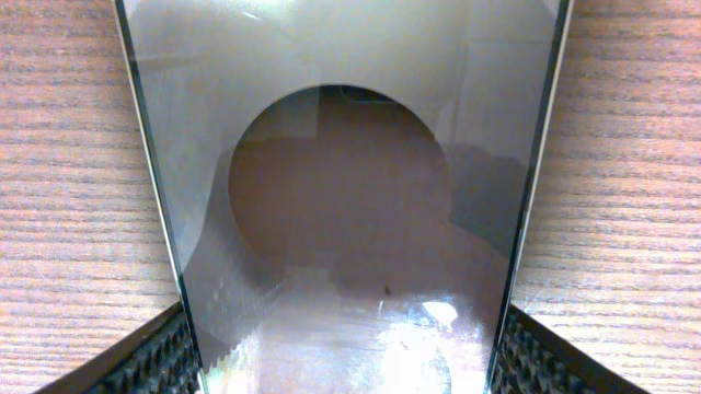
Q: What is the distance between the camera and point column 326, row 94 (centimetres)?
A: About 6.9 cm.
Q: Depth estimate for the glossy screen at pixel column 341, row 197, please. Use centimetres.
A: Looks like 7.8 cm.
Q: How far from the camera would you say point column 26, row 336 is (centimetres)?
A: Roughly 10.1 cm.
